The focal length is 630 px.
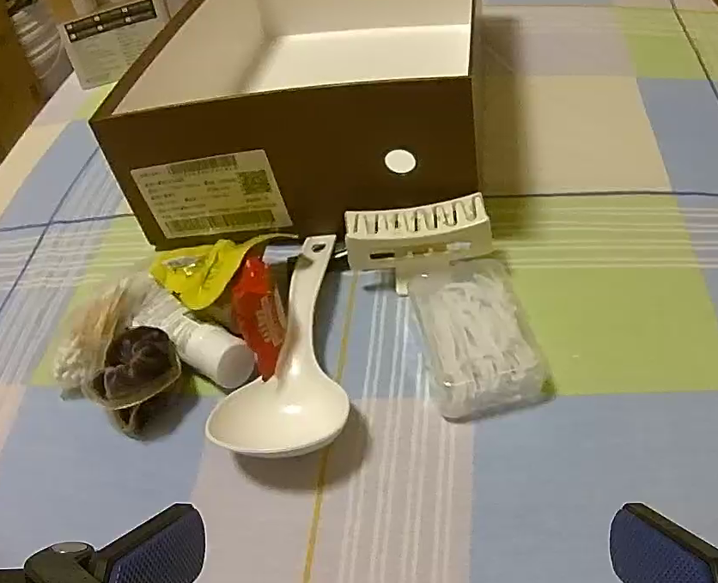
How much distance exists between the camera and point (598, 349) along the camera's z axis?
1.090 feet

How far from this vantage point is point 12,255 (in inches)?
19.26

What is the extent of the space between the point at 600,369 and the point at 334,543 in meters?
0.165

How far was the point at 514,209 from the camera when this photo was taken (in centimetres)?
42.2

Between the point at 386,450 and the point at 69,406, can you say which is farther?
the point at 69,406

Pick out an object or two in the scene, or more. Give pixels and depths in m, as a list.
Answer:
- red packet (258, 314): 0.326 m
- white spoon (282, 412): 0.316 m
- brown scrunchie (137, 370): 0.323 m
- open brown box (316, 163): 0.379 m
- yellow packet (197, 270): 0.387 m
- white tube (209, 347): 0.341 m

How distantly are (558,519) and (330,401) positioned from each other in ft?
0.408

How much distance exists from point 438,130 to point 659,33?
0.390m

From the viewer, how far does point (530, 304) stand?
0.363 metres

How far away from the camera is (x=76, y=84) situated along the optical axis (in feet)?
2.273

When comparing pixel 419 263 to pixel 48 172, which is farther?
pixel 48 172

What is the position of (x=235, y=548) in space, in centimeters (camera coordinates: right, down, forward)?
(-6.0, 12.1, 28.6)

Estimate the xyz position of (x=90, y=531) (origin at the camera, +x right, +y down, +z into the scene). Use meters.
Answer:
(-0.145, 0.123, 0.303)

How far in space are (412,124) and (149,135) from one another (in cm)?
16.1

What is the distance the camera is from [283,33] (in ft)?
2.156

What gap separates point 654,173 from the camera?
1.404 feet

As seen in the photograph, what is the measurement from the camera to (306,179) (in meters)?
0.388

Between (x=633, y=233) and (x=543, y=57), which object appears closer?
(x=633, y=233)
